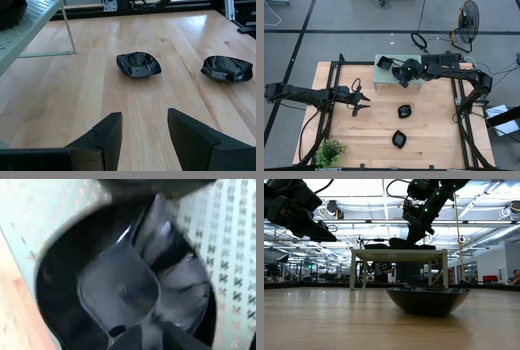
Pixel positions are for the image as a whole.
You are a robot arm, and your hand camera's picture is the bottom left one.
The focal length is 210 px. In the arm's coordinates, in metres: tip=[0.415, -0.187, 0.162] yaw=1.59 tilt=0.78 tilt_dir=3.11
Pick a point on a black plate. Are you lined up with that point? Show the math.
Black plate: pixel (116, 294)
Where the gripper would land if it went straight down: (145, 338)
Offset right in the picture ≈ -0.019 m
Offset up in the picture ≈ 0.024 m
Picture right, in the arm's axes = (cos(yaw), sin(yaw)) = (cos(1.59), sin(1.59)) = (-0.019, 1.000)
Picture up, in the arm's axes = (-sin(yaw), cos(yaw)) = (-1.000, -0.019)
Move = offset right * picture right + offset up * picture up = -0.019 * (-0.019, 1.000) + 0.024 * (-1.000, -0.019) = (-0.024, -0.019) m
Goal = tip + move = (0.415, -0.187) + (-0.024, -0.019) = (0.391, -0.206) m
Distance to move = sqrt((-0.024)^2 + (-0.019)^2) = 0.031 m
Lined up (within 0.02 m)? 0.031 >= 0.02, so no
